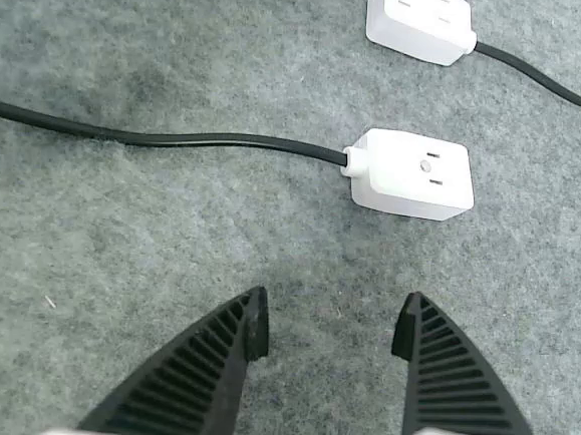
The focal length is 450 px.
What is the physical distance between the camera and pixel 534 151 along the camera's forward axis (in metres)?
0.237

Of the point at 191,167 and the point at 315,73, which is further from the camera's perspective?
the point at 315,73

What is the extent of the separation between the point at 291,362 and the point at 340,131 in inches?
3.91

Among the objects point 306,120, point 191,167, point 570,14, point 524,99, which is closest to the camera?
point 191,167

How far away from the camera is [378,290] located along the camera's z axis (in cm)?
18.0

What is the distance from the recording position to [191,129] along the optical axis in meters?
0.174

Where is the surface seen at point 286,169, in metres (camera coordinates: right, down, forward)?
(-0.002, -0.019, 0.182)

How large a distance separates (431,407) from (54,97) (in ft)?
0.503

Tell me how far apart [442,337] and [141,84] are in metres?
0.138

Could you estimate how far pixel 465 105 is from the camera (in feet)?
0.755

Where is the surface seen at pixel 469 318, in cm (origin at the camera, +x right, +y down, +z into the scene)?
(7.7, 4.3, 19.1)

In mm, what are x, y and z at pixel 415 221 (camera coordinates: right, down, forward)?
(55, 2, 197)

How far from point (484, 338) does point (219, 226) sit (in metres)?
0.122

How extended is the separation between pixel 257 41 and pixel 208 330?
137 millimetres

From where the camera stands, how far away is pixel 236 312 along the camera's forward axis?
0.394 feet

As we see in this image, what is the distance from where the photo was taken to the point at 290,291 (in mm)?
168

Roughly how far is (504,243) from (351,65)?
110mm

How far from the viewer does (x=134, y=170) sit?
0.162 m

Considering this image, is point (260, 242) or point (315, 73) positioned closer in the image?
point (260, 242)

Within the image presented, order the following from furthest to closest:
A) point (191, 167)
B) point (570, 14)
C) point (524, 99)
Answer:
point (570, 14) > point (524, 99) > point (191, 167)

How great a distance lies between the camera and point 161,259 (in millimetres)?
157

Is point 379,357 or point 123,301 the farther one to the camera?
point 379,357

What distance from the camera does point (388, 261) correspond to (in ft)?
0.610
